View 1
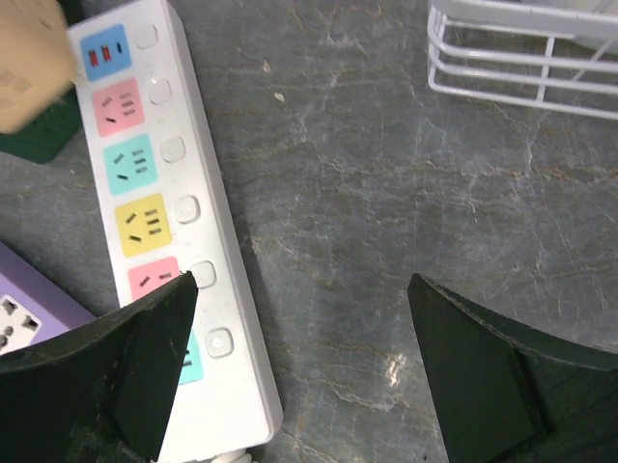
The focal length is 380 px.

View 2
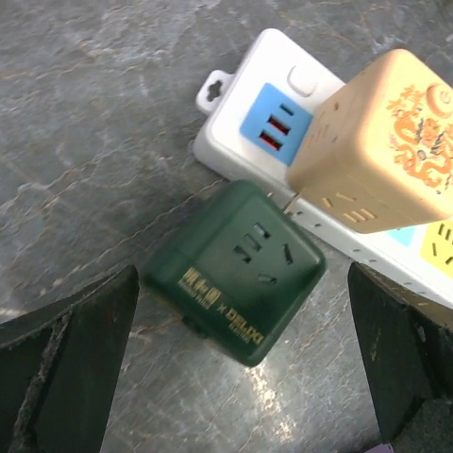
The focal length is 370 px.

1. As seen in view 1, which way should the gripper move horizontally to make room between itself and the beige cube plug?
right
